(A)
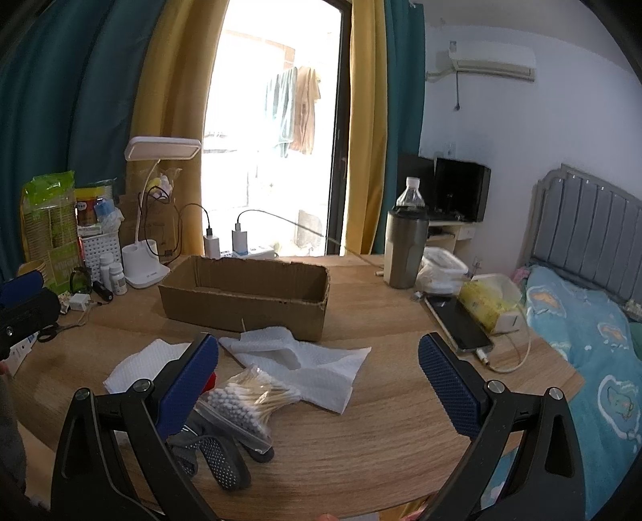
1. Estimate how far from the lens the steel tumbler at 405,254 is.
47.0 centimetres
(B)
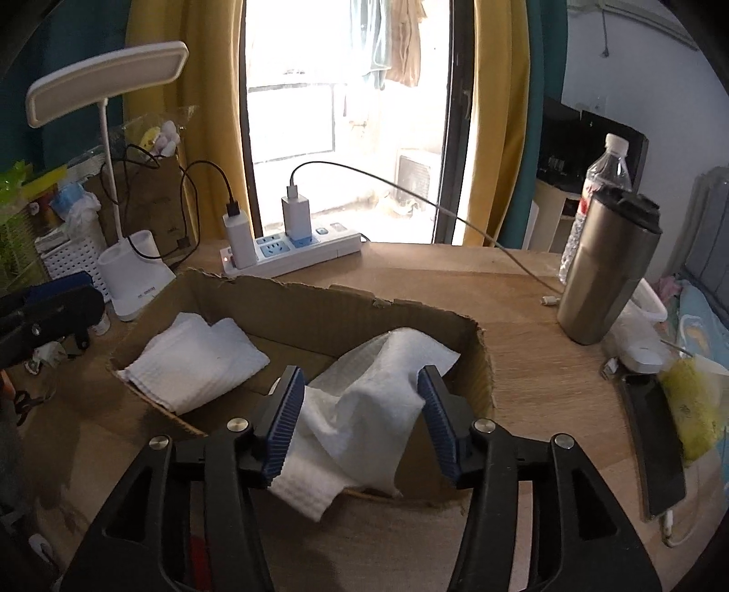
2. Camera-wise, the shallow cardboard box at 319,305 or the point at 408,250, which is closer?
the shallow cardboard box at 319,305
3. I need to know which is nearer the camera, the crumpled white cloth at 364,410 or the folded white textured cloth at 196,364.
the crumpled white cloth
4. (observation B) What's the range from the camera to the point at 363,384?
11.6 centimetres
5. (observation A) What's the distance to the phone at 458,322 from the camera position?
36.5 centimetres
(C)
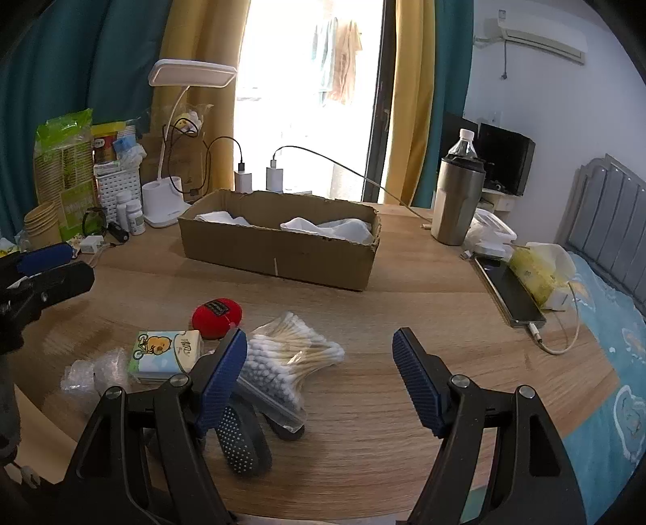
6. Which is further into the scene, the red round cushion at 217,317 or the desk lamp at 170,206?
the desk lamp
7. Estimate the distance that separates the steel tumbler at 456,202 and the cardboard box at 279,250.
32.0 centimetres
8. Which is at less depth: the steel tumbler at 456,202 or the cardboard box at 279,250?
the cardboard box
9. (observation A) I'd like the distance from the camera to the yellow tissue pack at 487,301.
35.3 centimetres
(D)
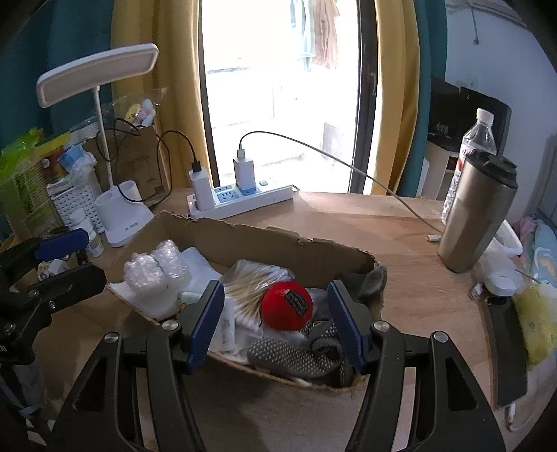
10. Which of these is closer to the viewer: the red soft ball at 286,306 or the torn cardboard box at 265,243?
the red soft ball
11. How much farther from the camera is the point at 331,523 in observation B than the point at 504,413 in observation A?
8.9 centimetres
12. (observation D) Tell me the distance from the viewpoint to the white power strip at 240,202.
35.8 centimetres
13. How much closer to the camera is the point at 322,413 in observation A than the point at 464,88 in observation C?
92.1 centimetres
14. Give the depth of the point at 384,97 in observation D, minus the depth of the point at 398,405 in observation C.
47.0 centimetres
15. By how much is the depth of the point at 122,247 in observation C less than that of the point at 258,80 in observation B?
79.9 centimetres
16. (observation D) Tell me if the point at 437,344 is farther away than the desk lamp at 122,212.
no
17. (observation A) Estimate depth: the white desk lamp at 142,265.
45.3 centimetres
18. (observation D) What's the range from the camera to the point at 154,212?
38.0 centimetres
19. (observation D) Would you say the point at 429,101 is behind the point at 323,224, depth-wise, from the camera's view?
yes
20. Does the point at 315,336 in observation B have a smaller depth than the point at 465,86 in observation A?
yes
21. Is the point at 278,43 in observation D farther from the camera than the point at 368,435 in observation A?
yes
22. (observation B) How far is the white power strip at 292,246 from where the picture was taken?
35.3 centimetres
